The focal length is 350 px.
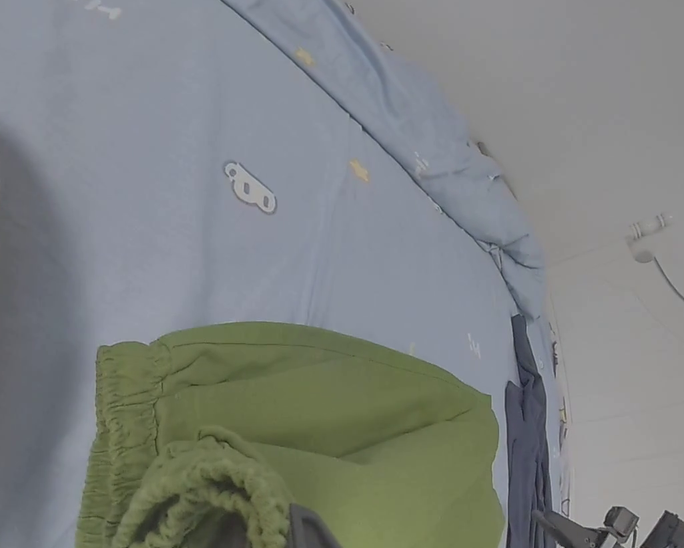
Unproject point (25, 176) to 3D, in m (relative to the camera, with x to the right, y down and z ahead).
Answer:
(-0.160, -0.061, 0.134)

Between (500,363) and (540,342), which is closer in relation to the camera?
(500,363)

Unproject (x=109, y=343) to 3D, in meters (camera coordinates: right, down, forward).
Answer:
(-0.111, 0.030, 0.140)

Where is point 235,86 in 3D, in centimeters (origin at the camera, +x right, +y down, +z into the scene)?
(-9.4, -18.4, 30.9)

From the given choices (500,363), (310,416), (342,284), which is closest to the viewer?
(310,416)

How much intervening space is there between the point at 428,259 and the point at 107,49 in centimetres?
43.3

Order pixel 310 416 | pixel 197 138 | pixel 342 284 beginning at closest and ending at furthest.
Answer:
pixel 310 416
pixel 197 138
pixel 342 284

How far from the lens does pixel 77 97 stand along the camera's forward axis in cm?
17.4

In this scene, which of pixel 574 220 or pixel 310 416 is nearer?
pixel 310 416

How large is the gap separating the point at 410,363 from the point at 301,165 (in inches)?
8.36

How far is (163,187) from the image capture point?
0.661ft

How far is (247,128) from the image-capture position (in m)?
0.294

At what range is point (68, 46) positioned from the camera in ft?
0.596

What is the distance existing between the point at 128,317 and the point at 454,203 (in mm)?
595

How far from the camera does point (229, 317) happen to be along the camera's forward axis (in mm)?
202

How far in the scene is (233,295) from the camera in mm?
212

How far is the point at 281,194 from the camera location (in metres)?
0.292

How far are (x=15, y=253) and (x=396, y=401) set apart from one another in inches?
10.78

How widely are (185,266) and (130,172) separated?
0.232 ft

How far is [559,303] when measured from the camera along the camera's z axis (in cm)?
117.9

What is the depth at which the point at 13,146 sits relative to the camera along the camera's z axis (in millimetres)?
133

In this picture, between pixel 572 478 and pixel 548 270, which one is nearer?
pixel 572 478

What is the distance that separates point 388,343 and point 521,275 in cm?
66.6
